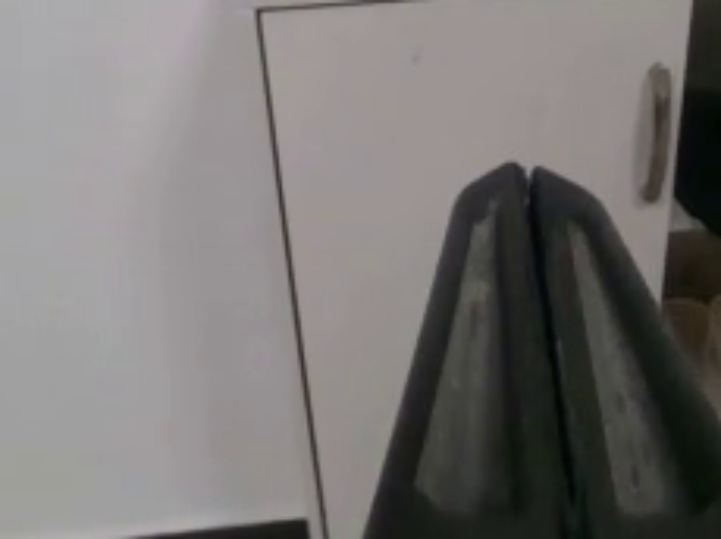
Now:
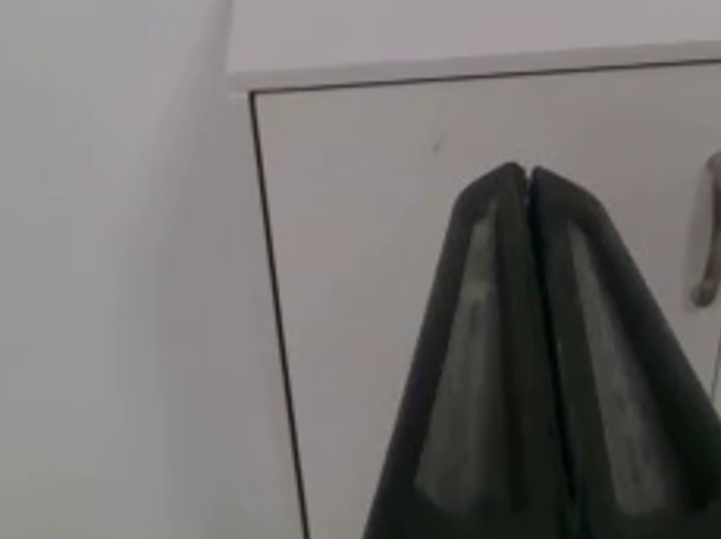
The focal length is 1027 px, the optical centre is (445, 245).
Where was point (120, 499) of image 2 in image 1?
[141, 421]
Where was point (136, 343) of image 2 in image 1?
[155, 271]
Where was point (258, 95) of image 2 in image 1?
[264, 12]
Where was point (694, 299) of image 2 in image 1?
[642, 197]
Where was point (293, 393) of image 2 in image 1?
[297, 287]
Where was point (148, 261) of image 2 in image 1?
[166, 194]
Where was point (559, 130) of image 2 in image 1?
[522, 44]
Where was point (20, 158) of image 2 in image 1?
[51, 98]
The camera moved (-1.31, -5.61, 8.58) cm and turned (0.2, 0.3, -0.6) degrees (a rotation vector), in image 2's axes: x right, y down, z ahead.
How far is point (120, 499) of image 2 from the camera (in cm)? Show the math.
Match in image 1: (141, 421)
Lens distortion: small
With the camera's turn undone = (141, 421) rotated by (-0.2, -0.3, 0.6) degrees = (133, 422)
Shift in y = 422 - 499 = -77 px
Pixels from centre = 422 - 245 = 177 px
Depth = (focal length · move down - pixels from centre · move ahead) / shift = (1027 · (-5.61) - 177 · 8.58) / (-77) = (-5761.47 - 1518.66) / (-77) = -7280.13 / (-77) = 94.5 cm
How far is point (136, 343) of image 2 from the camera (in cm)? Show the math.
Match in image 1: (155, 271)
Lens distortion: small
With the camera's turn undone = (155, 271) rotated by (-0.2, -0.3, 0.6) degrees = (149, 272)
Shift in y = 272 - 343 = -71 px
Pixels from centre = 272 - 245 = 27 px
Depth = (focal length · move down - pixels from centre · move ahead) / shift = (1027 · (-5.61) - 27 · 8.58) / (-71) = (-5761.47 - 231.66) / (-71) = -5993.13 / (-71) = 84.4 cm
